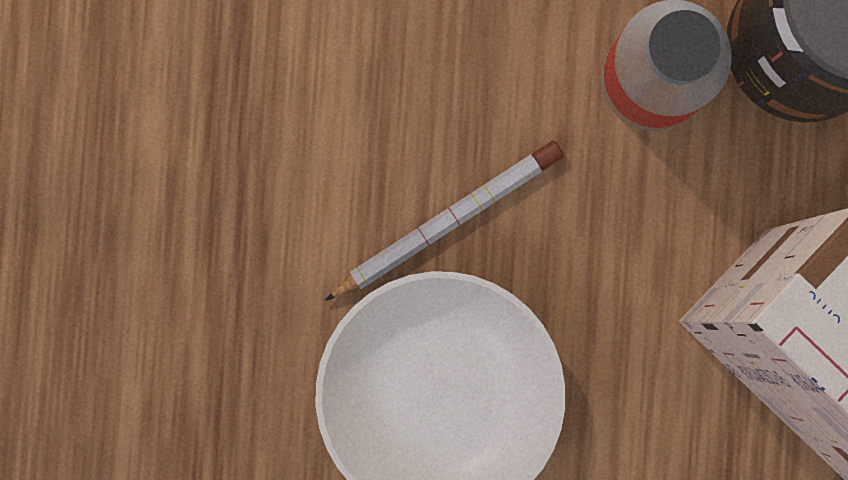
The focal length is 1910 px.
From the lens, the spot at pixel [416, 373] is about 0.896 metres away.
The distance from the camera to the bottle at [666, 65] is 0.795 metres.
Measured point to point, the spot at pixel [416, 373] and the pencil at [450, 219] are 0.074 metres apart.
